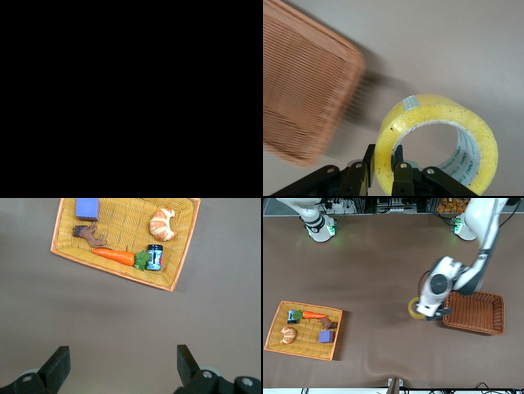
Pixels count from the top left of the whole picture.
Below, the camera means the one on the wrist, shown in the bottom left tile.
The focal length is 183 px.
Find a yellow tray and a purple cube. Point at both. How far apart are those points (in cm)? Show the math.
Yellow tray: pixel (181, 257), depth ≈ 55.6 cm
Purple cube: pixel (88, 207), depth ≈ 52.5 cm
Difference across the image ≈ 31.2 cm
Depth difference = 55.6 - 52.5 = 3.1 cm
Straight-line distance = sqrt(difference across the image^2 + depth difference^2) = sqrt(31.2^2 + 3.1^2) = 31.4 cm
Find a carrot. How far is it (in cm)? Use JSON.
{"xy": [113, 256], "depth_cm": 58.1}
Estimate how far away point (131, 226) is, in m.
0.59
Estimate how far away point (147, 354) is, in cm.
63.8
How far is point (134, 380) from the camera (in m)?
0.65
